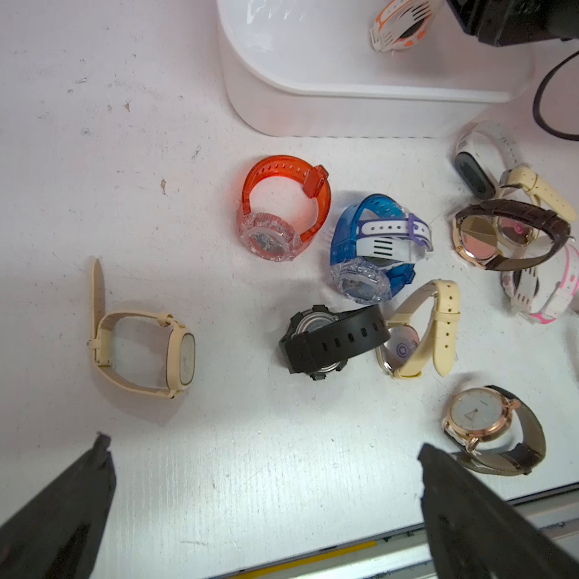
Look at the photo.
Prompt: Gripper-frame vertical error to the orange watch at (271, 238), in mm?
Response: 19 up

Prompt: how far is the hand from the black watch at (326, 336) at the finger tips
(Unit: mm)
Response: 95

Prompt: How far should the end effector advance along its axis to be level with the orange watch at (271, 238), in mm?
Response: 136

